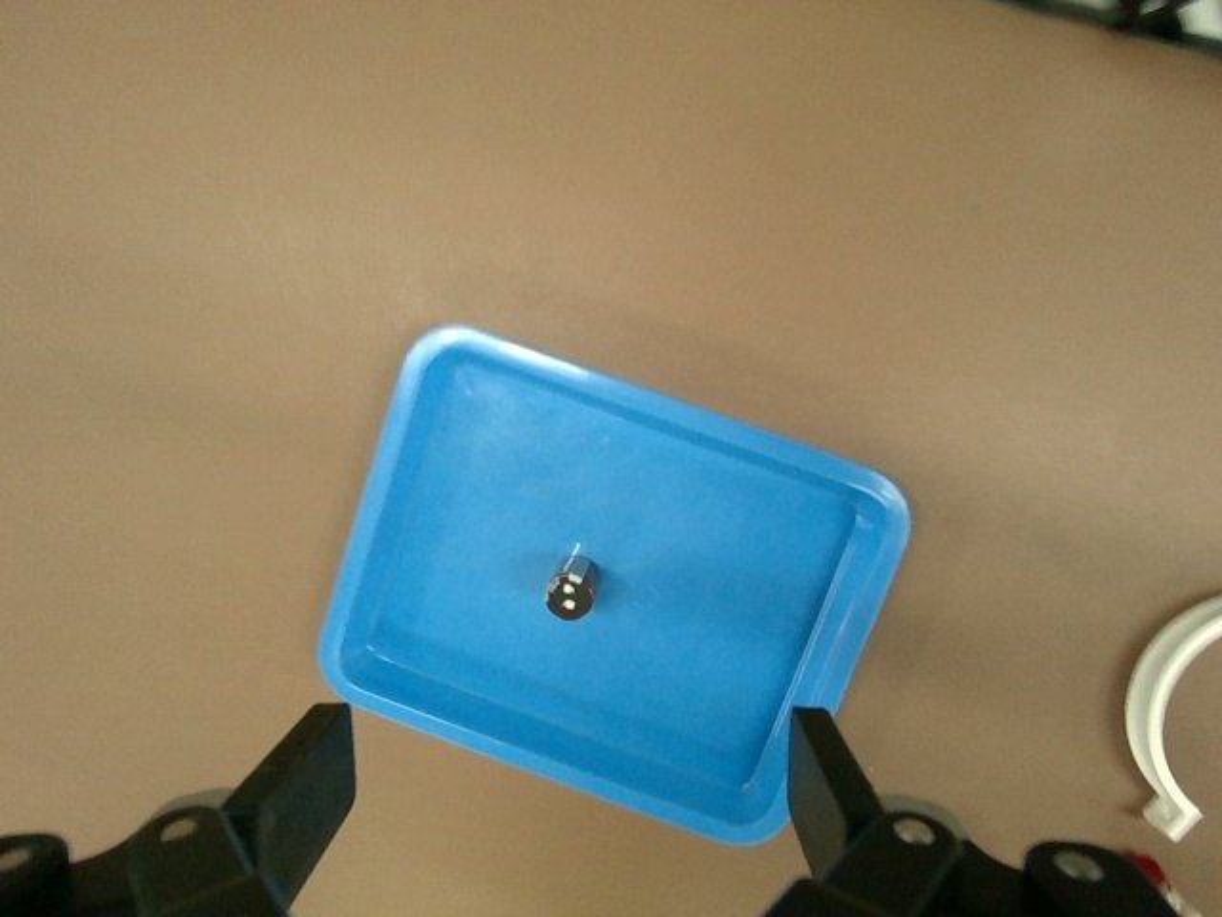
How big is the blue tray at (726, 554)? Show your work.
Real span ~ 33.5 cm
Opposite edges: (362, 499), (851, 675)
Apparent span = sqrt((851 - 362)**2 + (675 - 499)**2) = 520 px
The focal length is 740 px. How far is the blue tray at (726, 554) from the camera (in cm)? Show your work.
Depth = focal length * real span / apparent span = 740 * 33.5 / 520 = 47.7 cm
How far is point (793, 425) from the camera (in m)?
0.483
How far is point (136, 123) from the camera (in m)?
0.483
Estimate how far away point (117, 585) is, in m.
0.525
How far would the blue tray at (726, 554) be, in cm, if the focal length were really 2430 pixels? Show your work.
Depth = focal length * real span / apparent span = 2430 * 33.5 / 520 = 156.5 cm
